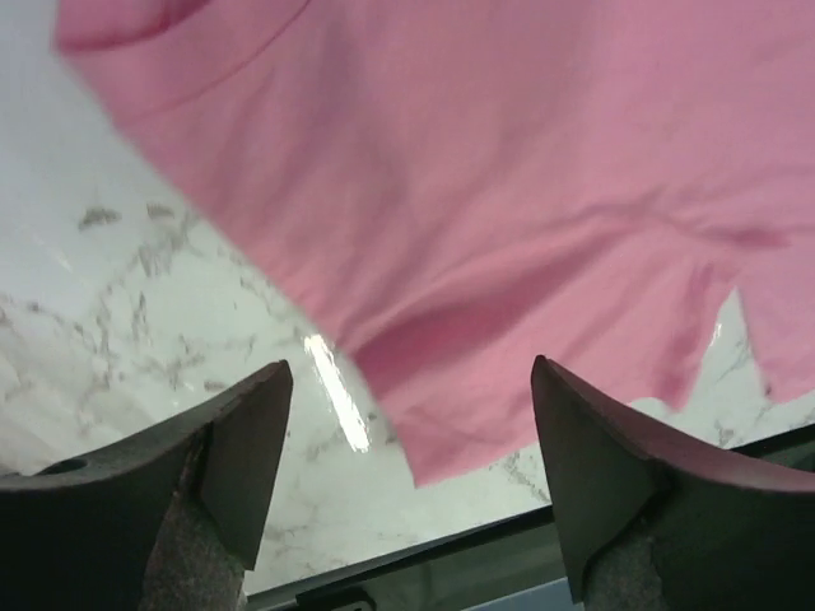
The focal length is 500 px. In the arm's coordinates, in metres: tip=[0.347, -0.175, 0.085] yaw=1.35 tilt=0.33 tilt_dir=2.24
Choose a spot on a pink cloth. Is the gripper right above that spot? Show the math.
Pink cloth: at (481, 185)
Spot straight below the gripper: (374, 257)
Offset right in the image ~ 0.043 m
Offset up in the image ~ 0.027 m
Image right, in the arm's axes = (cos(yaw), sin(yaw)) = (cos(1.35), sin(1.35)) = (0.219, 0.976)
Image up, in the arm's axes = (-sin(yaw), cos(yaw)) = (-0.976, 0.219)
Move = offset right * image right + offset up * image up = 0.043 * (0.219, 0.976) + 0.027 * (-0.976, 0.219) = (-0.017, 0.048) m
Goal = tip + move = (0.347, -0.175) + (-0.017, 0.048) = (0.330, -0.127) m
Distance to move = sqrt((-0.017)**2 + 0.048**2) = 0.051 m
Lined up (within 0.02 m)? 0.051 >= 0.02, so no
